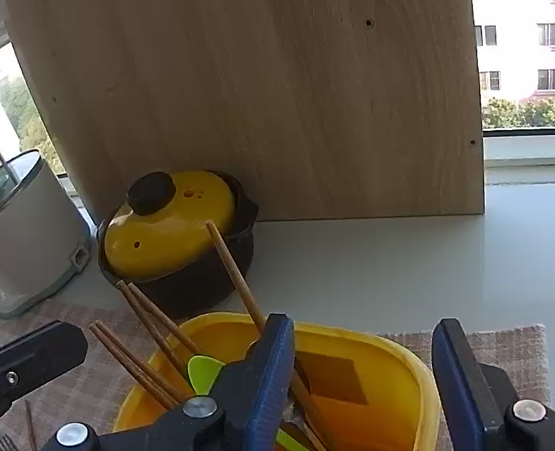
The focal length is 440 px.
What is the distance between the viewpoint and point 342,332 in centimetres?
19.9

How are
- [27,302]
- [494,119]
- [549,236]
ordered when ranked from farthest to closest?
1. [27,302]
2. [494,119]
3. [549,236]

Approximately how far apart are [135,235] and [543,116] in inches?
18.24

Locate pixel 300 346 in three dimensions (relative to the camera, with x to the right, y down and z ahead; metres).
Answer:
(0.011, 0.062, 0.218)

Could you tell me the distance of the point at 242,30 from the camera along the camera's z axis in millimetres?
374

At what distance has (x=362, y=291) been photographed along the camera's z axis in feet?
1.29

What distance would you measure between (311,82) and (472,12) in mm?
159

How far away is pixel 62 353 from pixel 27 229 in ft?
1.35

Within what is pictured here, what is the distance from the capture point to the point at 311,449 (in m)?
0.21

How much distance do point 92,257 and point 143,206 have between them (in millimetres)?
230

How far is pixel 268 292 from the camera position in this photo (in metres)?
0.43

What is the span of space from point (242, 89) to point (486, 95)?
275 millimetres

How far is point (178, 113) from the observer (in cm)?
45.8

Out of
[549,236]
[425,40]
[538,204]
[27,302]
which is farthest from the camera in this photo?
[27,302]

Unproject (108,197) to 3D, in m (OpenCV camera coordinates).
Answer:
(-0.243, -0.038, 0.589)

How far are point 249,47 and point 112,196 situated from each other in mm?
315

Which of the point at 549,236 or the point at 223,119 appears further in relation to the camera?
the point at 223,119

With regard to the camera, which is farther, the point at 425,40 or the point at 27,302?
the point at 27,302

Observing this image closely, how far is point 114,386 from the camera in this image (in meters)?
0.39

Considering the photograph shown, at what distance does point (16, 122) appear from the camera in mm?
735

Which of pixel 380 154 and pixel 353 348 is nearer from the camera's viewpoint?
pixel 353 348

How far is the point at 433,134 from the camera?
0.38 m

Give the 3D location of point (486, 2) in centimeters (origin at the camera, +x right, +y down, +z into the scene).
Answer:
(20.8, -23.4, 36.9)
